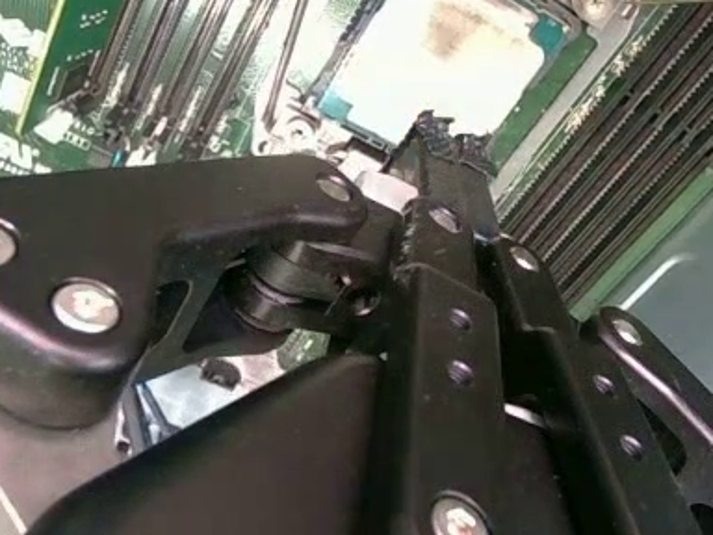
the surface at [702, 285] camera distance (m) = 0.203
the surface at [194, 324] camera distance (m) = 0.102
the surface at [635, 160] camera distance (m) = 0.205
the surface at [62, 58] camera distance (m) = 0.170
the surface at [652, 500] camera distance (m) = 0.078
the surface at [643, 402] camera distance (m) = 0.110
the surface at [62, 58] distance from the surface at [635, 160] (m) = 0.153
camera-to-surface at [543, 285] distance (m) = 0.121
